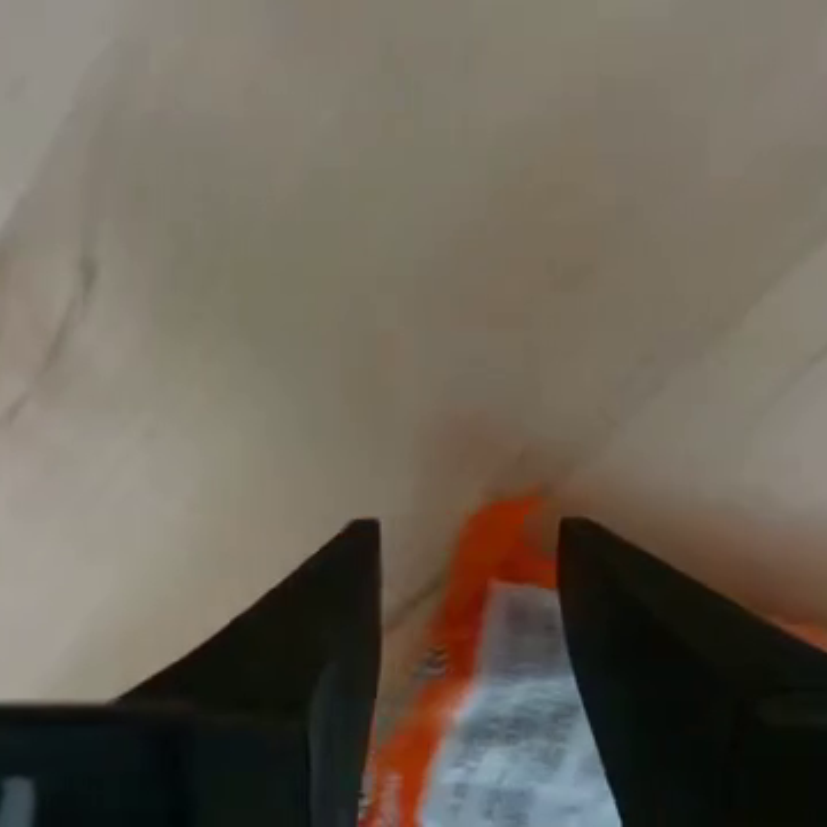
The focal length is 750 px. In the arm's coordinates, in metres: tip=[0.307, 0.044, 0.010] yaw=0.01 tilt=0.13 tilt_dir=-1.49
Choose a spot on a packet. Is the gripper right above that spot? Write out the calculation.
Packet: at (495, 655)
Where the gripper would land: (471, 478)
Offset right in the image ≈ 0.004 m
Offset up in the image ≈ -0.023 m
Image right, in the arm's axes = (cos(yaw), sin(yaw)) = (cos(0.01), sin(0.01)) = (1.000, 0.010)
Image up, in the arm's axes = (-sin(yaw), cos(yaw)) = (-0.010, 1.000)
Move = offset right × image right + offset up × image up = 0.004 × (1.000, 0.010) + (-0.023) × (-0.010, 1.000) = (0.004, -0.023) m
Goal = tip + move = (0.307, 0.044) + (0.004, -0.023) = (0.311, 0.021) m
Distance to move = √(0.004² + (-0.023)²) = 0.023 m
Lined up (within 0.02 m)? 0.023 ≥ 0.02, so no
